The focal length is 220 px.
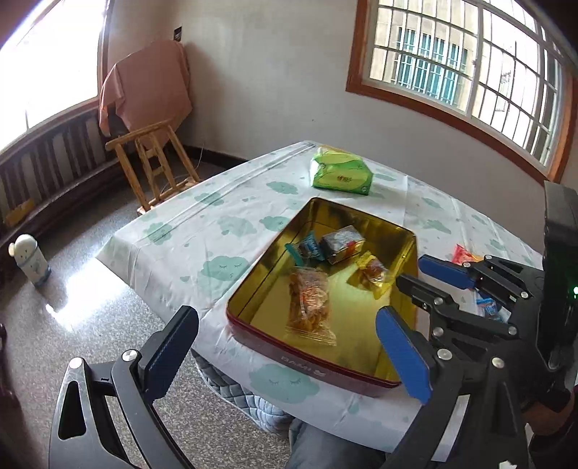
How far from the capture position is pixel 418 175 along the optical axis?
113.5 centimetres

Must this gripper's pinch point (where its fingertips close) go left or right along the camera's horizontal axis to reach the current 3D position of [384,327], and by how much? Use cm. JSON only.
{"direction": "right", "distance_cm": 4.9}

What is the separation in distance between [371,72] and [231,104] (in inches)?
44.71

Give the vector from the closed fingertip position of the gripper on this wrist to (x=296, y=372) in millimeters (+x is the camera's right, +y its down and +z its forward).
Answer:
(9, 91, 63)

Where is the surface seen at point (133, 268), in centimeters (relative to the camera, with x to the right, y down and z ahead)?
(-23.9, 3.5, 28.4)

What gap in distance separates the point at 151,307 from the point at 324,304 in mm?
235

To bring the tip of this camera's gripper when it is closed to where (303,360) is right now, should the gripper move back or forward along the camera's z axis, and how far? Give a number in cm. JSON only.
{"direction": "forward", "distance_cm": 3.8}

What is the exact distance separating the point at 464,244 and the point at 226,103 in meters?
1.924

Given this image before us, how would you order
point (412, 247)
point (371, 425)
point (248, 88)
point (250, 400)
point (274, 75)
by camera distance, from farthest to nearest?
1. point (248, 88)
2. point (274, 75)
3. point (250, 400)
4. point (412, 247)
5. point (371, 425)

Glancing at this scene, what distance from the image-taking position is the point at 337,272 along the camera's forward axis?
0.298 m

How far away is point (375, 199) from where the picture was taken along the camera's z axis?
0.465 metres

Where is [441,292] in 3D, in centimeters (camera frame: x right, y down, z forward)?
(11.2, 3.4, 13.1)

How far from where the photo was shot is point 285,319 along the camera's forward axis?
9.43 inches

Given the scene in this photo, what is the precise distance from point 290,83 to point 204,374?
66.85 inches

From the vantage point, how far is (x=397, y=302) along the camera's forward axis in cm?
25.7

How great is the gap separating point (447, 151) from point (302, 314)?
1315 mm

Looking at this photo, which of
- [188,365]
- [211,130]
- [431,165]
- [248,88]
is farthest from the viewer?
[211,130]

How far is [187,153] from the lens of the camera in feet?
6.941

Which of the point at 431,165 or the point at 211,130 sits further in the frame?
the point at 211,130

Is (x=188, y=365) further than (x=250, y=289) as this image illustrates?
Yes

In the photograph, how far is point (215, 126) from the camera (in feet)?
5.796

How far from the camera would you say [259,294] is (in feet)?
0.852

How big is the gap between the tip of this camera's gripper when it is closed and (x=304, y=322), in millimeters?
98

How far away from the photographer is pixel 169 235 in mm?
323

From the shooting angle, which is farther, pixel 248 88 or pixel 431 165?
pixel 248 88

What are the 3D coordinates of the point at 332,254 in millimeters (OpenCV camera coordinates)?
(59, 12, 295)

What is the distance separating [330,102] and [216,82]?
107.2cm
